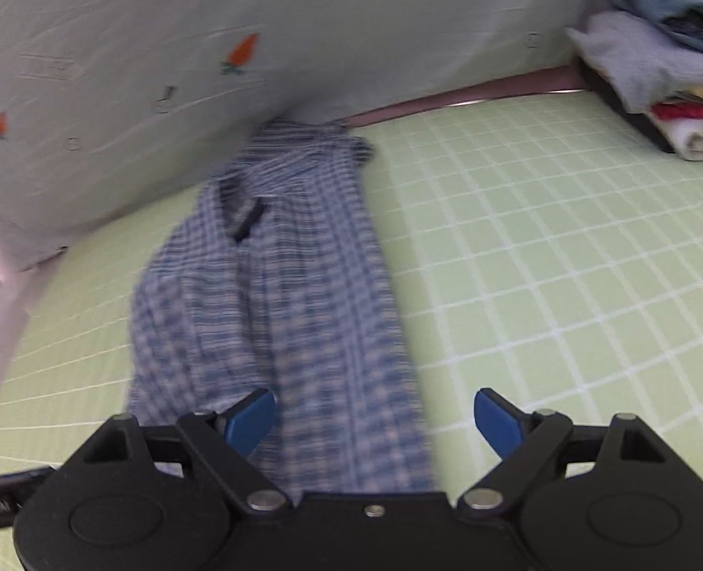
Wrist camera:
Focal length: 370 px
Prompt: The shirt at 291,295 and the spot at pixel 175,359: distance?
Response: Best guess: 111 mm.

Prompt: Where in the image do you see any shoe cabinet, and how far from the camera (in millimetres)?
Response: I can't spot any shoe cabinet.

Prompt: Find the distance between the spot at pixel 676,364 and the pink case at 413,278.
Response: I can't tell, because I don't see any pink case.

